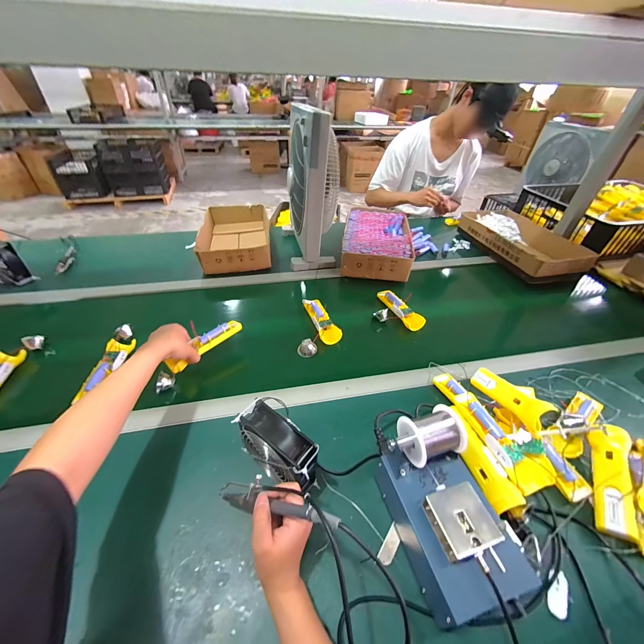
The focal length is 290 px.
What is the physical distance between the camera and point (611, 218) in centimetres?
108.2

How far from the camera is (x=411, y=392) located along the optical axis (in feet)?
1.92

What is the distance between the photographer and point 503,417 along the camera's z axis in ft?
1.70

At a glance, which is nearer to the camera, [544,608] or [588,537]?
[544,608]

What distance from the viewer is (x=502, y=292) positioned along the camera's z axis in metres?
0.99

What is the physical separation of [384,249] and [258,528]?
77.1 cm

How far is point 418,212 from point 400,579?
1.44 m

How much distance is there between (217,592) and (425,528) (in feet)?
0.88

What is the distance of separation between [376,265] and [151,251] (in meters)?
0.78

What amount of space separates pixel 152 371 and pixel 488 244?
1084mm

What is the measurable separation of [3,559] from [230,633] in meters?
0.25

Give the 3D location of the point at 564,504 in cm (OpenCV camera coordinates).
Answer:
(36.2, 27.2, 43.3)

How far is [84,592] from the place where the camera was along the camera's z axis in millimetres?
347

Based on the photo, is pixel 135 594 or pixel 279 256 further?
pixel 279 256

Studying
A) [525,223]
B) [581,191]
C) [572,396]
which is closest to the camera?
[572,396]

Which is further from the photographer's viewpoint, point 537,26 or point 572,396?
point 572,396

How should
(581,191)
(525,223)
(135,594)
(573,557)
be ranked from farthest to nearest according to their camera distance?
(525,223) > (581,191) > (573,557) > (135,594)

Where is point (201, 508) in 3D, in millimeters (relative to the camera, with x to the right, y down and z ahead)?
(-175, 272, 421)

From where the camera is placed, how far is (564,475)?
17.77 inches

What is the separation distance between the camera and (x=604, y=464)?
17.76 inches

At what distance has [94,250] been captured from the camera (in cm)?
97.0

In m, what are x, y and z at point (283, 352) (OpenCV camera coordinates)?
(-0.103, 0.083, 0.781)

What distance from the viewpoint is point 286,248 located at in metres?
1.06
